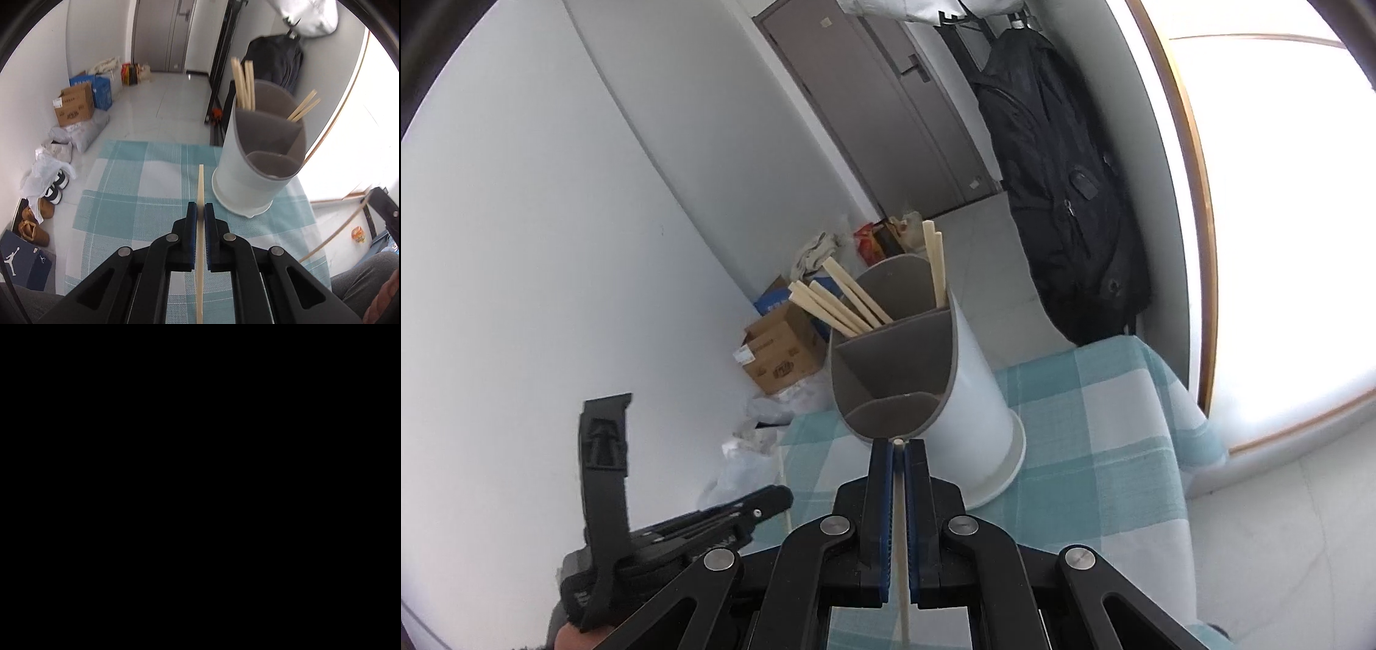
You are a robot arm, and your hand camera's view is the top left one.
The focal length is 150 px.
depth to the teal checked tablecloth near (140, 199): 22.4 cm
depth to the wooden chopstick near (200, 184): 13.2 cm
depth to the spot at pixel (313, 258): 18.5 cm
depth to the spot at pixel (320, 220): 75.7 cm
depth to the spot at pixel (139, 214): 20.8 cm
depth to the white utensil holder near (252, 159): 16.8 cm
